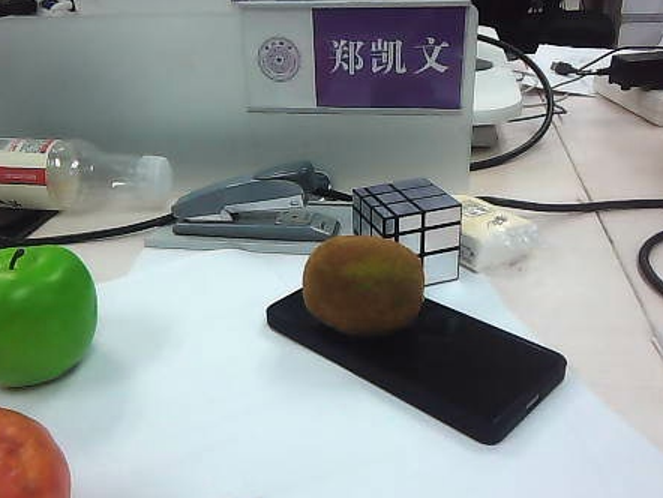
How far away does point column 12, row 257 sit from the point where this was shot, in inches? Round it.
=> Close to 15 in.
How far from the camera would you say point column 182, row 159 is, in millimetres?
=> Approximately 626 mm.
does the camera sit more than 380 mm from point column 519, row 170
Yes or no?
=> Yes.
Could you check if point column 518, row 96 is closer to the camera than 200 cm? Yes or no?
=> Yes.
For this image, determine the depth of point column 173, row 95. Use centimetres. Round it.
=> 60 cm.
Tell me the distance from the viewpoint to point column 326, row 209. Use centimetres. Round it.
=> About 57 cm from the camera.
